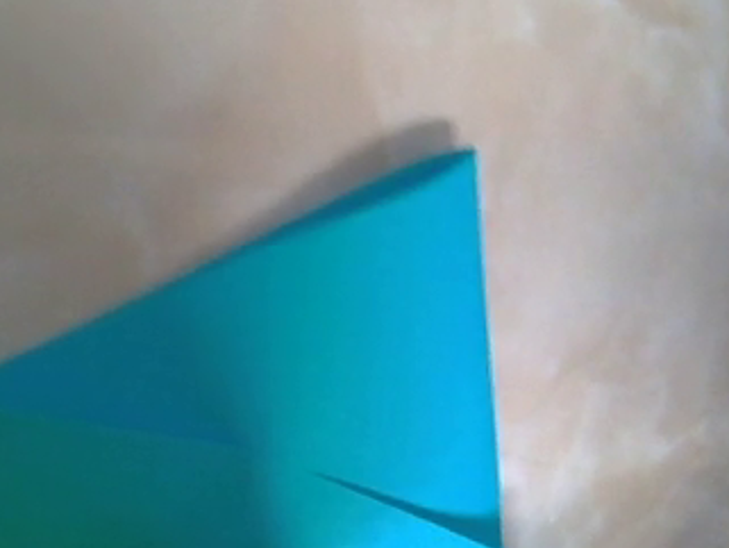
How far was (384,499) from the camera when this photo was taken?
0.371 feet

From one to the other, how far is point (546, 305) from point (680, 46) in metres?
0.044

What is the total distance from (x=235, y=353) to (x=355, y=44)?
0.110 feet

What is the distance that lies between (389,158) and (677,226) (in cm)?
7.1

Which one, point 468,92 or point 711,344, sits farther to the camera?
point 711,344

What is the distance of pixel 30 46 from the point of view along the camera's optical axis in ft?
0.220

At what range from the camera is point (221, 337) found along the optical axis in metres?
0.088

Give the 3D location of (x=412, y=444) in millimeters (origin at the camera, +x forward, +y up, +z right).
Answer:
(114, -21, 6)

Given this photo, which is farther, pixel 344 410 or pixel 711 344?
pixel 711 344

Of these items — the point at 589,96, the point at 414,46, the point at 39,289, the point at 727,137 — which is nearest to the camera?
the point at 39,289

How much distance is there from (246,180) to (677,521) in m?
0.133

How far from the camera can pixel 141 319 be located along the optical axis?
80 mm

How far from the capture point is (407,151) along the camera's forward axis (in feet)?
0.331

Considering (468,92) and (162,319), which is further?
(468,92)

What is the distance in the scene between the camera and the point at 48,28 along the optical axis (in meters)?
0.068

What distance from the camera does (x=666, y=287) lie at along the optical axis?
0.506 ft

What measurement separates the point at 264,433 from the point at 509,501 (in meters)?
0.054

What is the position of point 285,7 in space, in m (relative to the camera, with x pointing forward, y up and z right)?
(0.084, 0.025, -0.008)

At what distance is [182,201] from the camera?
81 millimetres

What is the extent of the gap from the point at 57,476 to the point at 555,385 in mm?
80

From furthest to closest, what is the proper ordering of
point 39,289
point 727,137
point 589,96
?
point 727,137
point 589,96
point 39,289

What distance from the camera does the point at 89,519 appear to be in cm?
8.1

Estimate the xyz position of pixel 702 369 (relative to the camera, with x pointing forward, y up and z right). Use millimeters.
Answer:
(173, -18, 62)
